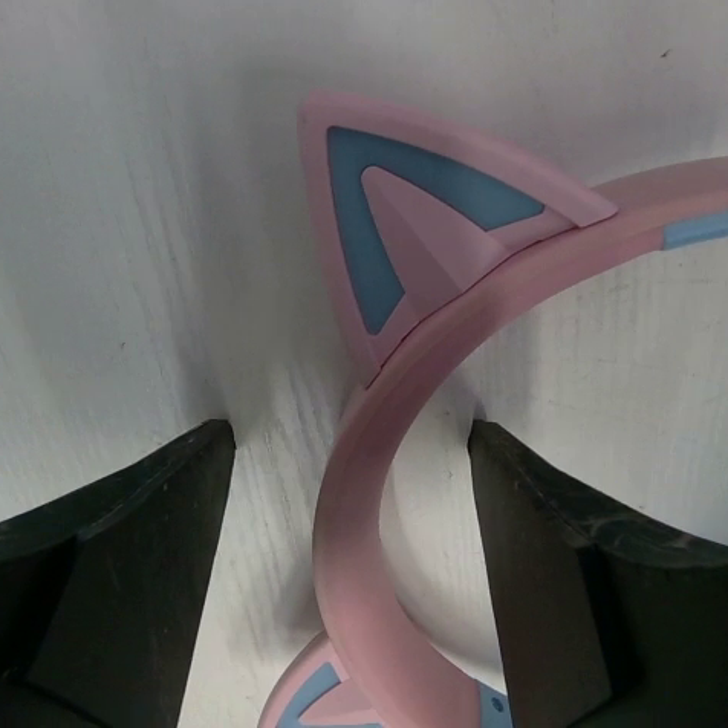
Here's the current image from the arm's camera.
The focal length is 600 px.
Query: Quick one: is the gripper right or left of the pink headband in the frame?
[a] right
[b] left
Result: [b] left
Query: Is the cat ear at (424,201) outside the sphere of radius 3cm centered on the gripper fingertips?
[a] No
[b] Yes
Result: [b] Yes
